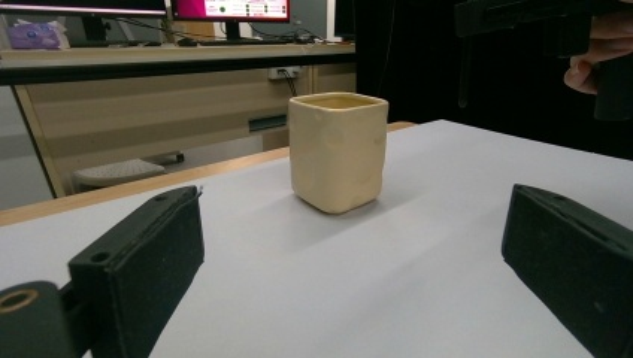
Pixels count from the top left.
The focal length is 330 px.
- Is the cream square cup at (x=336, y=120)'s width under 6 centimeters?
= no
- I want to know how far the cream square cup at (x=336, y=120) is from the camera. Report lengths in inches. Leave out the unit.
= 11.2
